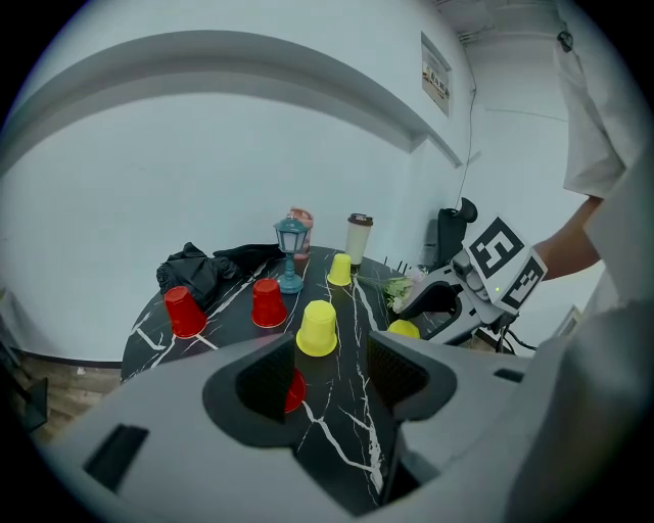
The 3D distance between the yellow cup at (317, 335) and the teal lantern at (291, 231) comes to 21.1 cm.
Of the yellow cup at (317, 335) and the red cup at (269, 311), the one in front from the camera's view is the yellow cup.
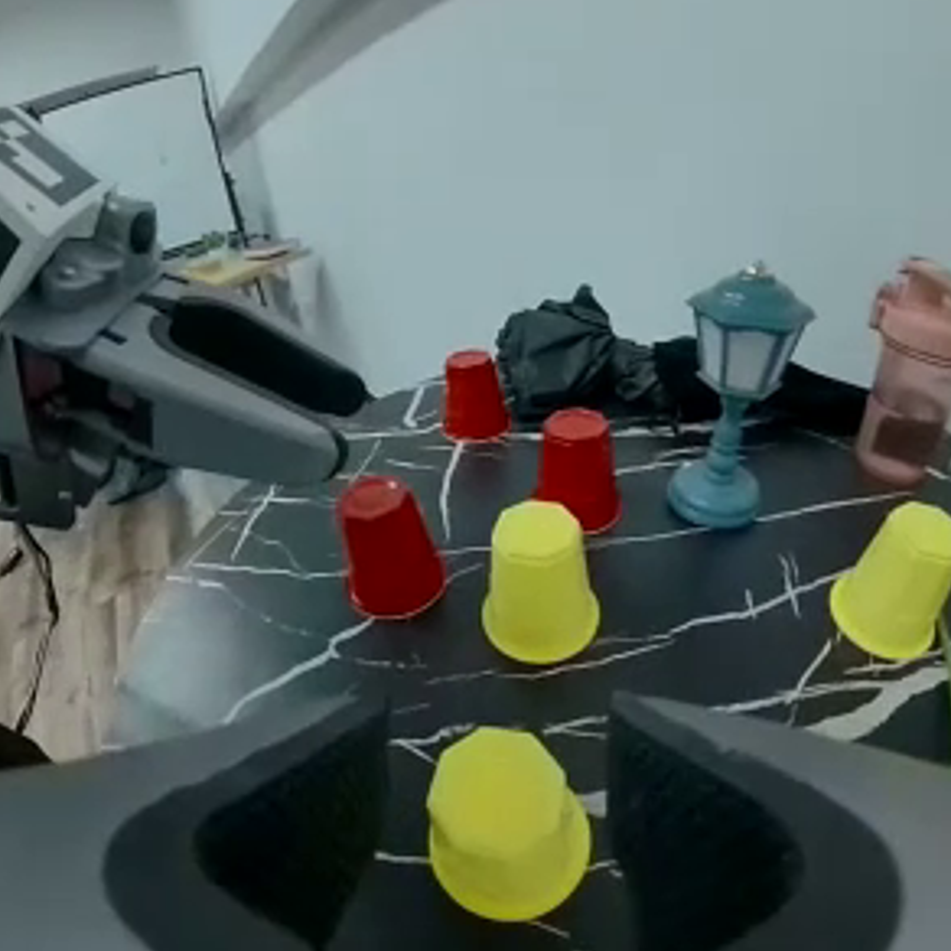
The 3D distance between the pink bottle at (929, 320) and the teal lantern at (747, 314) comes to 19.7 cm.
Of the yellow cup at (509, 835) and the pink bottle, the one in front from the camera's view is the yellow cup.
